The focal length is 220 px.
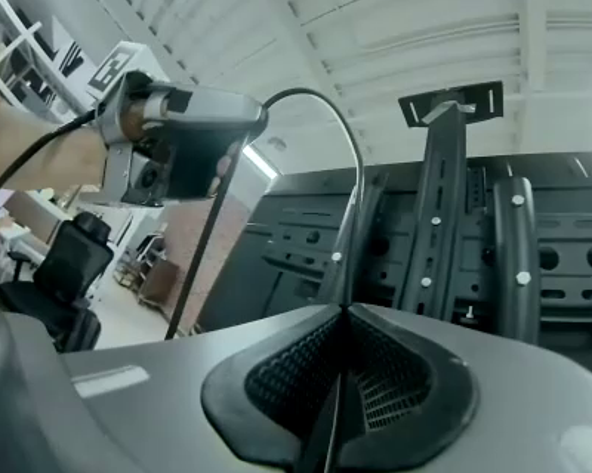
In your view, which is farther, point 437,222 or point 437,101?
point 437,101

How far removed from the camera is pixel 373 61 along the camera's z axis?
47.13 inches

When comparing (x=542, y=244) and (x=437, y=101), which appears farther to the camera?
(x=437, y=101)

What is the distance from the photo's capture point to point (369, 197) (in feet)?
1.029

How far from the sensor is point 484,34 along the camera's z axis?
663mm

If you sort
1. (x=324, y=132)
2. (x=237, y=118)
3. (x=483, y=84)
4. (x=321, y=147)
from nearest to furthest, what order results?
(x=237, y=118)
(x=483, y=84)
(x=324, y=132)
(x=321, y=147)

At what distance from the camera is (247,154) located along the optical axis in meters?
2.259

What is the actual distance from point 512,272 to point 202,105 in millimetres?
304

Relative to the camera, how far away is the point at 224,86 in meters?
2.035

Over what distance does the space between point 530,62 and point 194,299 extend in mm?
4876

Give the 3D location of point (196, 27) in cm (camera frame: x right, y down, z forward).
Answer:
(-101.0, -178.7, 145.7)

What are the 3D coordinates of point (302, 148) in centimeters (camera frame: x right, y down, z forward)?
(5.2, -97.8, 237.5)

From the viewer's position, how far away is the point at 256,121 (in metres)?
0.169

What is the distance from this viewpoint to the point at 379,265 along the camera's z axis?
290 mm

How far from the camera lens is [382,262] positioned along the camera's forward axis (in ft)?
0.948

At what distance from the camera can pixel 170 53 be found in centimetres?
185.3

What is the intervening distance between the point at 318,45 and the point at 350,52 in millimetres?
244

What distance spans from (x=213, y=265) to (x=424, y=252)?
4.077 meters

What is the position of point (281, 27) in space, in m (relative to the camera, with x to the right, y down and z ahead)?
(-0.164, -1.346, 1.099)

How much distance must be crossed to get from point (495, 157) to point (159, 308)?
5449 mm

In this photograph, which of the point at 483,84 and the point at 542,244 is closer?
the point at 542,244

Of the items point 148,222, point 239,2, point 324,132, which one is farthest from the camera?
point 148,222

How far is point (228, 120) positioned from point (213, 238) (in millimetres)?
4483
